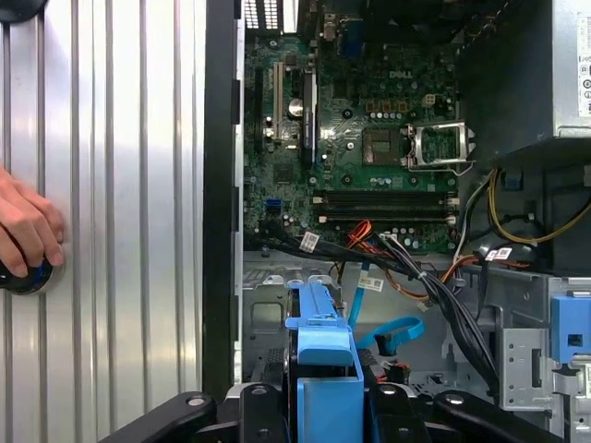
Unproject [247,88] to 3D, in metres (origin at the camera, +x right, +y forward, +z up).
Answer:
(-0.052, 0.412, 0.155)

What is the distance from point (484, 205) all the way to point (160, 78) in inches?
16.00

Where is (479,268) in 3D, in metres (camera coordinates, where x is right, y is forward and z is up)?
(0.182, 0.357, -0.042)

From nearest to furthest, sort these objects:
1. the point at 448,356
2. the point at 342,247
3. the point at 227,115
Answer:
1. the point at 227,115
2. the point at 342,247
3. the point at 448,356

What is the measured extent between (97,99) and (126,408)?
0.36 metres

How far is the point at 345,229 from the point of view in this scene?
1.327ft

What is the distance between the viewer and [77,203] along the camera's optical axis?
42.3 cm

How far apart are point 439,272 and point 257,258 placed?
0.21 m

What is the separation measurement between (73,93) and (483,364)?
510 mm

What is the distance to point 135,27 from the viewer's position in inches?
16.82

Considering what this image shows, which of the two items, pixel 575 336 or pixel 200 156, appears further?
pixel 200 156

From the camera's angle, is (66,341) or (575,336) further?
(66,341)

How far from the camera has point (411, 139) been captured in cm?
41.2

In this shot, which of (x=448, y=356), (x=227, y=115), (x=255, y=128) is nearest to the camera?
(x=227, y=115)

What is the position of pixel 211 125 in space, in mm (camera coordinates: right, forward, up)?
(-57, 252, 69)

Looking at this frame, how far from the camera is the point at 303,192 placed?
0.41 meters

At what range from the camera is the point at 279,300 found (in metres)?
0.42

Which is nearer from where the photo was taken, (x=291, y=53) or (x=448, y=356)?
(x=448, y=356)

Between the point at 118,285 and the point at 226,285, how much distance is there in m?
0.23

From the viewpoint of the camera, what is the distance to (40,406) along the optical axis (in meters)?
0.42

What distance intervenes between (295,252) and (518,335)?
191 millimetres

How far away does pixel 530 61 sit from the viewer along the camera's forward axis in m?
0.30

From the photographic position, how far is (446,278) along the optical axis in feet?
1.29
